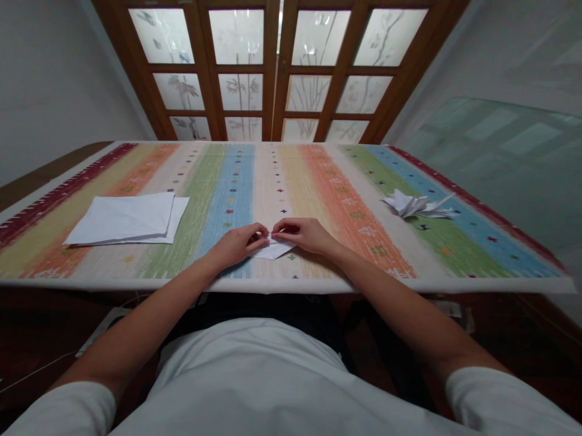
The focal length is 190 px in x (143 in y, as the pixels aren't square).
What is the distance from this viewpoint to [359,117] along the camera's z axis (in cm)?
215.1

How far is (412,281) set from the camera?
415 mm

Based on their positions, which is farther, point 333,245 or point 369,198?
point 369,198

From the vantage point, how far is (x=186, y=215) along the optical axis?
45.4cm

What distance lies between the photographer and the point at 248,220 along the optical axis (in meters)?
0.472

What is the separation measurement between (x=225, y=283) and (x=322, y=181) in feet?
1.705

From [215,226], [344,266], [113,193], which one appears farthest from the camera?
[113,193]

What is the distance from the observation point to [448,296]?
0.967 m

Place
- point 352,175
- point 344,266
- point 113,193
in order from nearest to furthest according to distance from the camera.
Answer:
point 344,266, point 113,193, point 352,175

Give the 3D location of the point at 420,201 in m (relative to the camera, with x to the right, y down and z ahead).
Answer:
(0.304, -0.053, 0.517)

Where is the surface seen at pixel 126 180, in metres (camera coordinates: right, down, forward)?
(-0.545, -0.165, 0.542)

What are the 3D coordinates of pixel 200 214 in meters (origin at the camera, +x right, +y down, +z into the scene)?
(-0.240, -0.013, 0.465)

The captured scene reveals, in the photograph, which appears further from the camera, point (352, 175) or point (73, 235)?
point (352, 175)

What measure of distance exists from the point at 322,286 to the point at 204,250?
260 millimetres

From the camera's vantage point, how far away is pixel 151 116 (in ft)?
5.832

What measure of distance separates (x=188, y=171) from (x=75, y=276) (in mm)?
495

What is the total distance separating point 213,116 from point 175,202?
1.996m

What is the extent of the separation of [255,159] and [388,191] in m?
0.500

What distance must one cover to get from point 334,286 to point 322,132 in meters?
2.363

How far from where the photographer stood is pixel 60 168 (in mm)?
569

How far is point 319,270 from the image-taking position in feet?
1.289

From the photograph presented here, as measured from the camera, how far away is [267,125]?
2115 mm

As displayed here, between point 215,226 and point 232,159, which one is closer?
point 215,226
